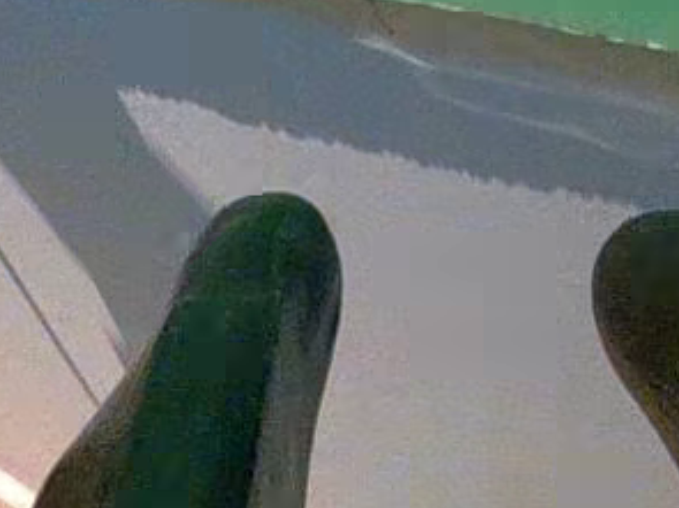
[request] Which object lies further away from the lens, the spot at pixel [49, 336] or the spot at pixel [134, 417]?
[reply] spot at pixel [49, 336]
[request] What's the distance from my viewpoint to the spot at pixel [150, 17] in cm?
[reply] 20.4
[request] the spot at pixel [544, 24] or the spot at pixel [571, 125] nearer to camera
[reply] spot at pixel [544, 24]
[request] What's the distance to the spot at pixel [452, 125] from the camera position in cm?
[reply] 16.5
